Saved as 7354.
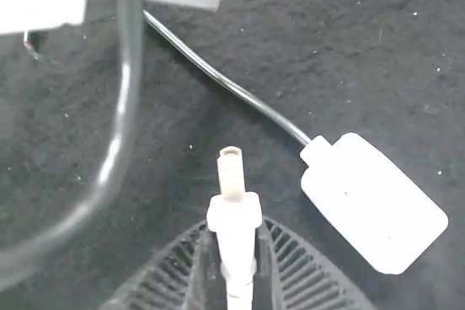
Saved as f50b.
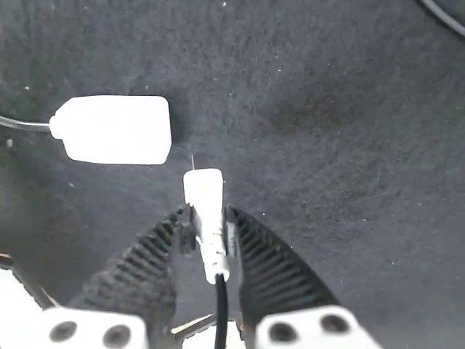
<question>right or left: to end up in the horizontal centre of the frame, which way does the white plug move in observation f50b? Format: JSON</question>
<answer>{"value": "right"}</answer>
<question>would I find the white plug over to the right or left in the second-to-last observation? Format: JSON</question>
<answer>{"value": "right"}</answer>
